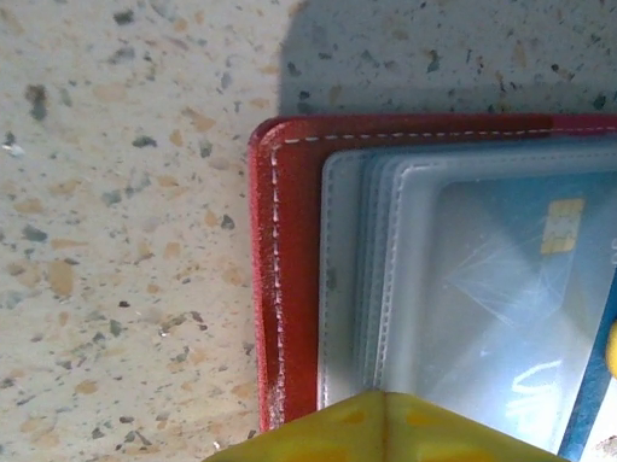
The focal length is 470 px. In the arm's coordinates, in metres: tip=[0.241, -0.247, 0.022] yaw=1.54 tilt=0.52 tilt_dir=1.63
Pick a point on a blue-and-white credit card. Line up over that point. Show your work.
Blue-and-white credit card: pixel (535, 258)
Spot straight below the gripper: (356, 381)
Error right in the picture ~ 0.033 m
Error up in the picture ~ 0.028 m
Picture right, in the arm's axes = (cos(yaw), sin(yaw)) = (cos(1.54), sin(1.54)) = (0.031, 1.000)
Picture up, in the arm's axes = (-sin(yaw), cos(yaw)) = (-1.000, 0.031)
Move = error right * picture right + error up * picture up = 0.033 * (0.031, 1.000) + 0.028 * (-1.000, 0.031) = (-0.027, 0.034) m
New position = tip + move = (0.241, -0.247) + (-0.027, 0.034) = (0.214, -0.213) m
Distance to move = sqrt((-0.027)**2 + 0.034**2) = 0.043 m
Already lined up (within 0.02 m)? 0.043 >= 0.02, so no
